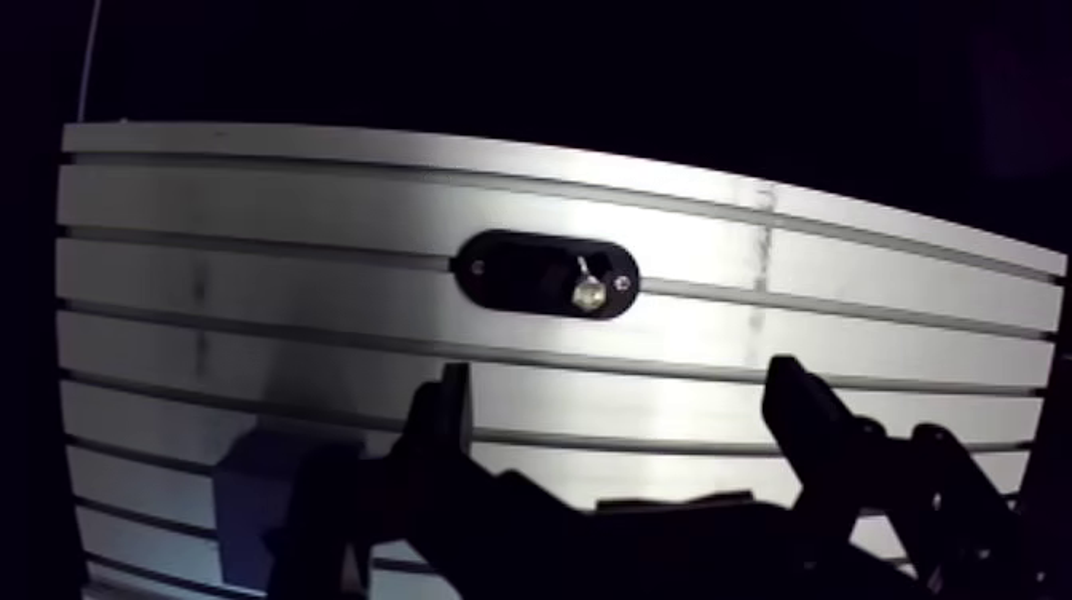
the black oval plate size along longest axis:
4 in
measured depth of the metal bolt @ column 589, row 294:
13 in
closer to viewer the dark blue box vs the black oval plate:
The dark blue box
